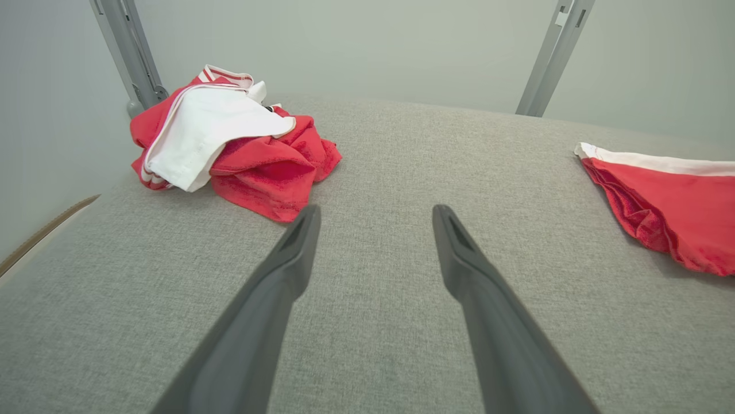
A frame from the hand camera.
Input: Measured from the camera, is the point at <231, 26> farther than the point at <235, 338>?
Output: yep
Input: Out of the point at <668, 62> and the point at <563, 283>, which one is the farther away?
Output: the point at <668, 62>
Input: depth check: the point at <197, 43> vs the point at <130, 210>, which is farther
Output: the point at <197, 43>
